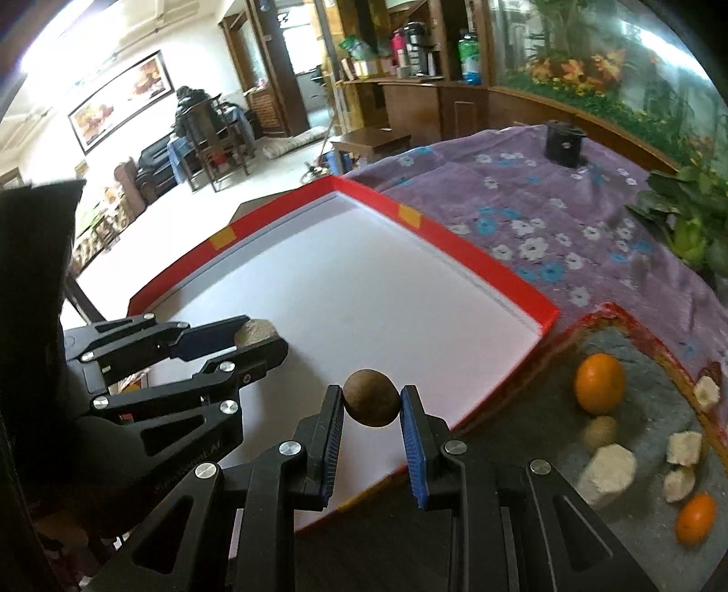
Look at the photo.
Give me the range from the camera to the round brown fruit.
0.108 m
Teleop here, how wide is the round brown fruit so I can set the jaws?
0.024 m
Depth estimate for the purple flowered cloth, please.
0.233 m
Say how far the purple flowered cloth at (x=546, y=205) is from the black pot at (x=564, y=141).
0.164 m
